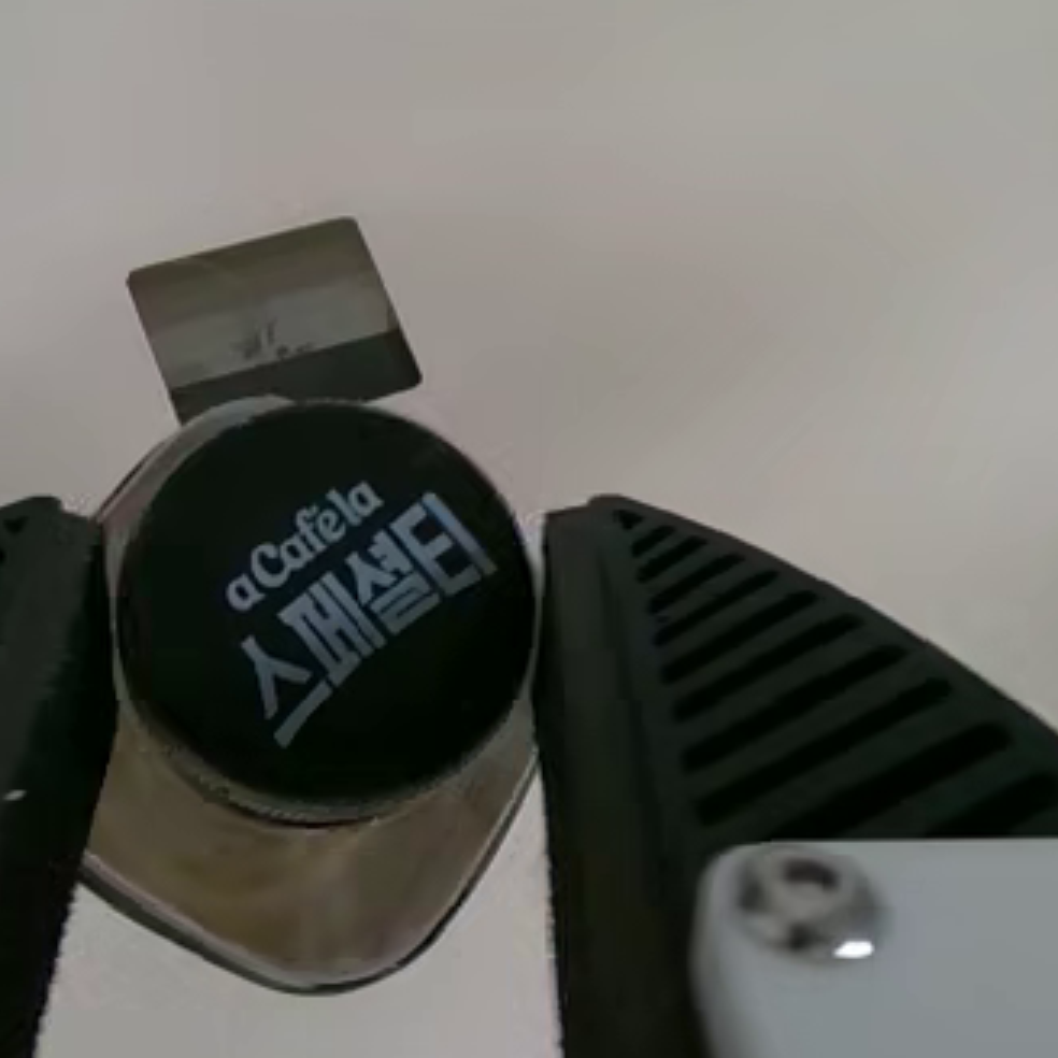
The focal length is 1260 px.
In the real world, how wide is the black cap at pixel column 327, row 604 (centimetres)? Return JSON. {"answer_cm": 3.8}
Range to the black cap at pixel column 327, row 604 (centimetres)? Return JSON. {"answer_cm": 11.3}
